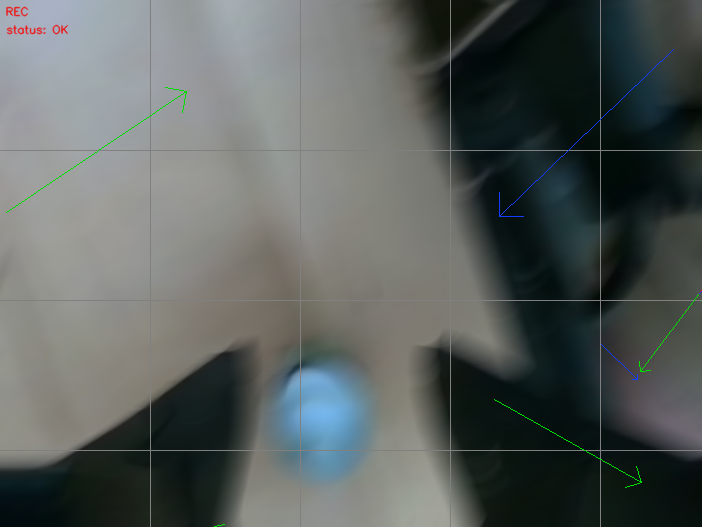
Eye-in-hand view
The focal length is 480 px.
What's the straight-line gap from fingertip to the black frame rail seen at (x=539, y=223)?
around 61 mm
